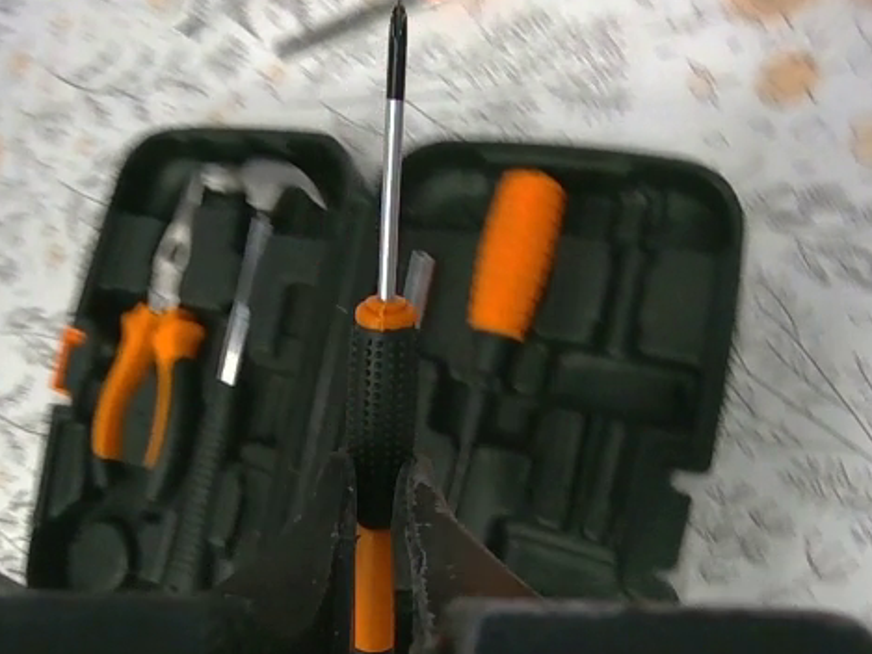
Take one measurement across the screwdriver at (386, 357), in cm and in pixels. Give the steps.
True size ≈ 1.2 cm
Edge pixels: (350, 356), (415, 359)
Size in pixels = √((415 − 350)² + (359 − 356)²) = 65 px
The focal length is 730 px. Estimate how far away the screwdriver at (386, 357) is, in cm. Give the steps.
Distance from the camera = focal length × true size ÷ size in pixels = 730 × 1.2 ÷ 65 = 13.5 cm
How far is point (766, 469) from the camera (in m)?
0.255
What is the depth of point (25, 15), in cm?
46.5
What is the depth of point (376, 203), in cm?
30.2
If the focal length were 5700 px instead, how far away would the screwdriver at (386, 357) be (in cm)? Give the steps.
Distance from the camera = focal length × true size ÷ size in pixels = 5700 × 1.2 ÷ 65 = 105.2 cm
